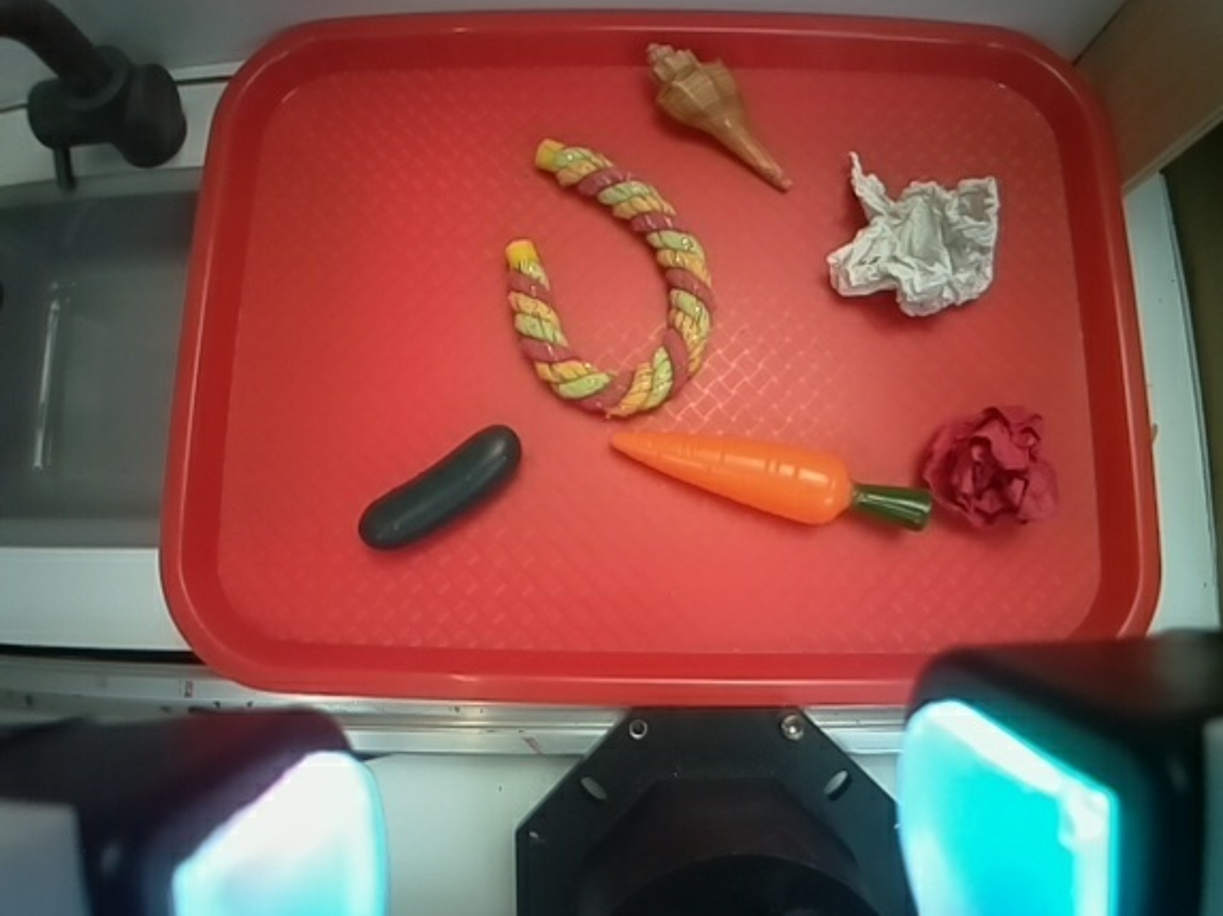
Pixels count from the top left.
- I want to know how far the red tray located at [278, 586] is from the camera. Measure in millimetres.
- Around 274 millimeters
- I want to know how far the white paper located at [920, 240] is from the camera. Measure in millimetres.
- Around 280 millimeters
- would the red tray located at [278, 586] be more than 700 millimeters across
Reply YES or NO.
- NO
